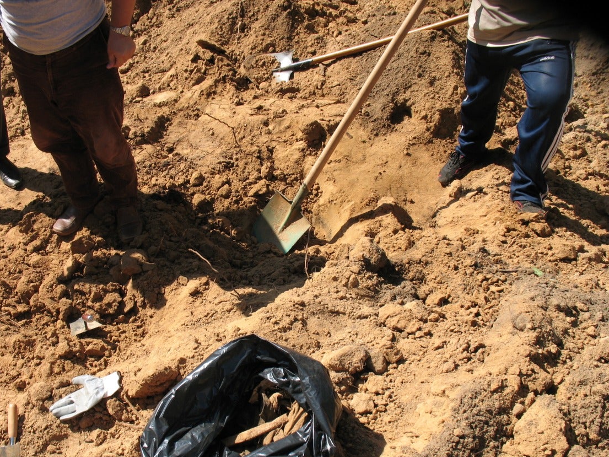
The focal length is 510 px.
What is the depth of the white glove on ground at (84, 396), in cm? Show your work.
Opposite edges: (51, 413), (118, 372)
Real span ≈ 36.9 cm
Span in pixels = √((118 − 51)² + (413 − 372)²) = 79 px
Distance from the camera = focal length × real span ÷ span in pixels = 510 × 36.9 ÷ 79 = 238.2 cm
